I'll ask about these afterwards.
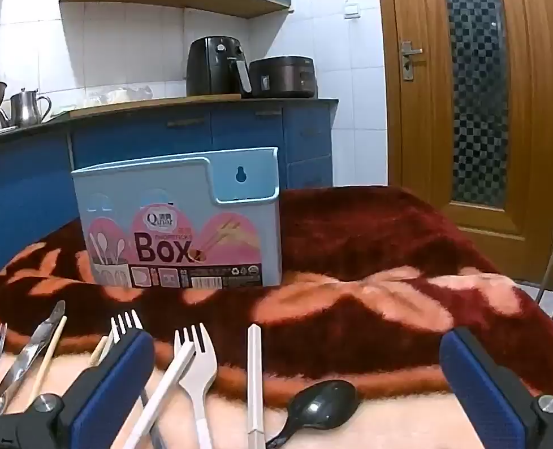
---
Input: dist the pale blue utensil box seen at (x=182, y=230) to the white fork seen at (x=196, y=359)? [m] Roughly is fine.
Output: 0.12
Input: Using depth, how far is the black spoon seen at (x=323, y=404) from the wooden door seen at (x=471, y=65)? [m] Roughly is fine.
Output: 1.49
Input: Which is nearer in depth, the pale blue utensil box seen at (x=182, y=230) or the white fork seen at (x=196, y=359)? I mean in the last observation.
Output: white fork
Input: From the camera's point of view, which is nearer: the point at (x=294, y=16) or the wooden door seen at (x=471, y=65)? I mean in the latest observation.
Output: wooden door seen at (x=471, y=65)
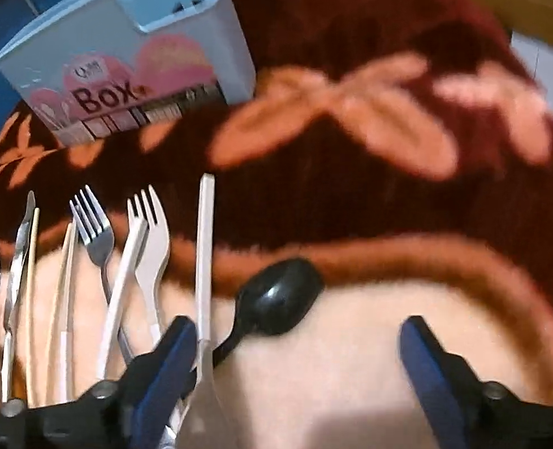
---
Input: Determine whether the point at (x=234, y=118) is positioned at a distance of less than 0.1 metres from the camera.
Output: Nope.
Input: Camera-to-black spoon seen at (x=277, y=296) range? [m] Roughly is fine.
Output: 0.13
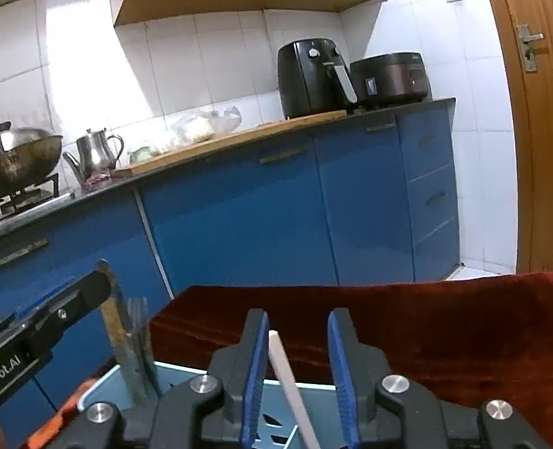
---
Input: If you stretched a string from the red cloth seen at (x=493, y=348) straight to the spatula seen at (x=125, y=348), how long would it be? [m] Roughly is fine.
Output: 0.30
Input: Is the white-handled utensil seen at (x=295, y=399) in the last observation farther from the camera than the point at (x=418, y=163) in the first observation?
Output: Nope.
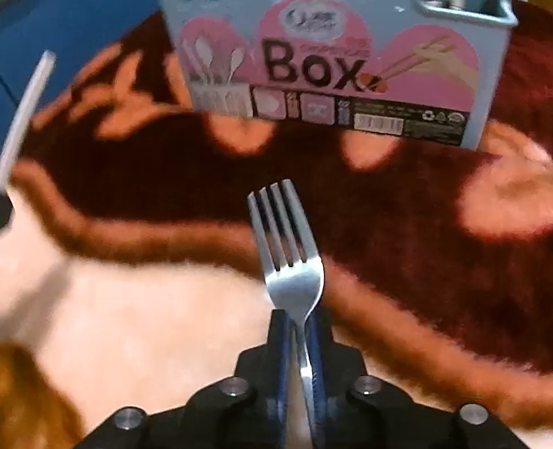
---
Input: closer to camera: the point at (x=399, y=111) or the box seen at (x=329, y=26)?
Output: box seen at (x=329, y=26)
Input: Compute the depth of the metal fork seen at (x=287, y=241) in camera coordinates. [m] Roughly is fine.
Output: 0.14
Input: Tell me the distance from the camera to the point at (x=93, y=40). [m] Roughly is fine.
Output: 0.54
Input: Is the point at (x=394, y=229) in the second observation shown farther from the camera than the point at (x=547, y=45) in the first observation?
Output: Nope.
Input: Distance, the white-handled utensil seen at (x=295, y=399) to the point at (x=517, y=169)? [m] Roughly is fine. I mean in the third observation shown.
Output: 1.36
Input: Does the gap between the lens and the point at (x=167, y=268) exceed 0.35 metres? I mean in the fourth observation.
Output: Nope.
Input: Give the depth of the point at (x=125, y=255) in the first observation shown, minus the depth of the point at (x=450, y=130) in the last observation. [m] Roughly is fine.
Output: 0.13
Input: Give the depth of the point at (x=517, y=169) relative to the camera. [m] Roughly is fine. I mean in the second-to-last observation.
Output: 1.10
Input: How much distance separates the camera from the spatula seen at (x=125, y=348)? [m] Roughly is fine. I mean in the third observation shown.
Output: 0.20
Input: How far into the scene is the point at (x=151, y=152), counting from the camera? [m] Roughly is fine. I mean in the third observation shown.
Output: 0.90
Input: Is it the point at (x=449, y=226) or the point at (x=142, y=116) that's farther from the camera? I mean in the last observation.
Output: point at (x=142, y=116)
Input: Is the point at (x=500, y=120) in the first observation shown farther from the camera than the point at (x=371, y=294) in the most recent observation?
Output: Yep.
